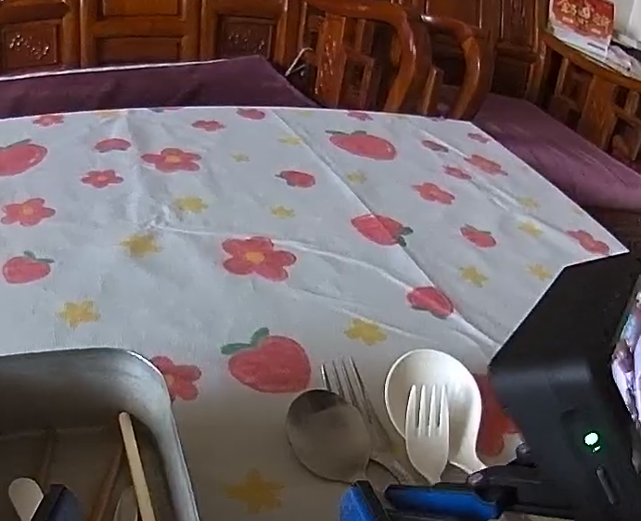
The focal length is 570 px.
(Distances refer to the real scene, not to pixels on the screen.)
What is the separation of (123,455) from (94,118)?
1.480 ft

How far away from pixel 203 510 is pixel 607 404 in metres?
0.187

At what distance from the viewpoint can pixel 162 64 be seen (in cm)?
115.8

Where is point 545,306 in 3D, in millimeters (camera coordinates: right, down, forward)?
(63, 11, 151)

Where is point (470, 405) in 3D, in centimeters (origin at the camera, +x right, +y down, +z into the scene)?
(8.5, 7.7, 30.2)

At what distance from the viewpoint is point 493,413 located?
0.332m

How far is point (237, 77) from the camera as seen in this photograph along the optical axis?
113.5 centimetres

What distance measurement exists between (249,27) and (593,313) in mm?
1265

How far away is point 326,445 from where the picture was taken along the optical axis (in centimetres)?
27.7

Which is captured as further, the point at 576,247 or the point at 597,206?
the point at 597,206

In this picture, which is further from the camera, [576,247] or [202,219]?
[576,247]

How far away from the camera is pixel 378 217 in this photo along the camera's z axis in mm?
507

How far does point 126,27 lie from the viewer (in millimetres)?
1139

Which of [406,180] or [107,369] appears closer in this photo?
[107,369]

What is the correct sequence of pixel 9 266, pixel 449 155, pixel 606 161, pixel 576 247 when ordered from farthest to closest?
pixel 606 161
pixel 449 155
pixel 576 247
pixel 9 266

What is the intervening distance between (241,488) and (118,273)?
18.1 cm

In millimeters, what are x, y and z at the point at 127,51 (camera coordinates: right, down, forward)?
(-404, -478, 1161)

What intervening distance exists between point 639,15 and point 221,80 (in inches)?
66.10

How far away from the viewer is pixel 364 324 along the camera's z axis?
1.232 feet

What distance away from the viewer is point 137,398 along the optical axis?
0.803 feet

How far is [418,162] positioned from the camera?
64.3cm

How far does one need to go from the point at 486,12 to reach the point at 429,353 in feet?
4.764

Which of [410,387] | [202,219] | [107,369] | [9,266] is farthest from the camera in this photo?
[202,219]
